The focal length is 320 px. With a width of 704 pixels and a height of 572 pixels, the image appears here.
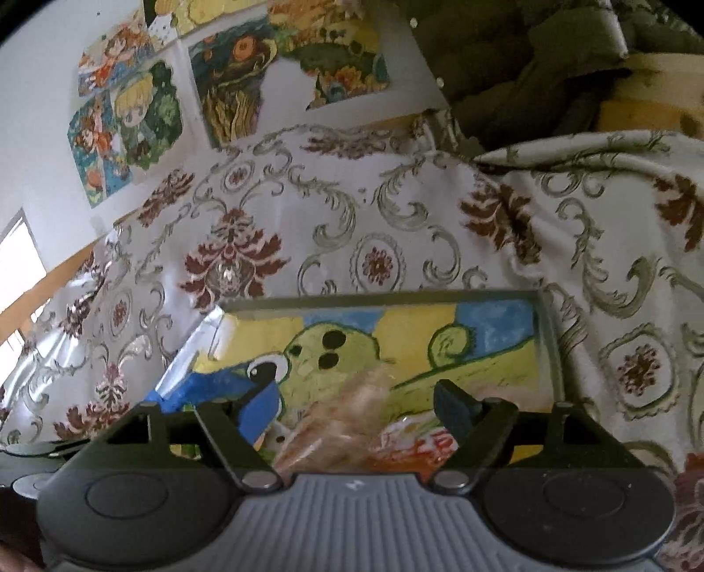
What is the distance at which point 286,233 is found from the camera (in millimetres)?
418

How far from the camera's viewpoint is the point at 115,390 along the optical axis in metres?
0.339

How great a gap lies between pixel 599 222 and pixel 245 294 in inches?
16.17

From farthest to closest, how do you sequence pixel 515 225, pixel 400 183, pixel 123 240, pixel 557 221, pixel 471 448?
pixel 123 240 > pixel 400 183 > pixel 515 225 > pixel 557 221 > pixel 471 448

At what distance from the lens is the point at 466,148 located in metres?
0.538

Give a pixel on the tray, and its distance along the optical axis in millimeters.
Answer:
(552,352), 192 millimeters

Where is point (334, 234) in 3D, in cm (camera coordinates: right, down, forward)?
(-2.7, -8.8, 40.0)

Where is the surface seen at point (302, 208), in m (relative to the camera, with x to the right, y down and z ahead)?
(-0.074, -0.132, 0.428)

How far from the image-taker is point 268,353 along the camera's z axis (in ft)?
1.062

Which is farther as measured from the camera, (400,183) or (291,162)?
(291,162)

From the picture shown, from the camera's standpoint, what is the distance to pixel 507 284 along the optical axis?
1.017 ft

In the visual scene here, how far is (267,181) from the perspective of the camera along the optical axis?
467 mm

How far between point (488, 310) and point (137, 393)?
40.5cm

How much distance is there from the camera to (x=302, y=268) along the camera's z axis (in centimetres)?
39.0

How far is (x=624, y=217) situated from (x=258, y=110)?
87.2cm

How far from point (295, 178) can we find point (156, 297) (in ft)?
0.872

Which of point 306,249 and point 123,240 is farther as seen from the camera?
point 123,240

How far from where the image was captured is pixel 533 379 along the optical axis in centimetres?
20.0
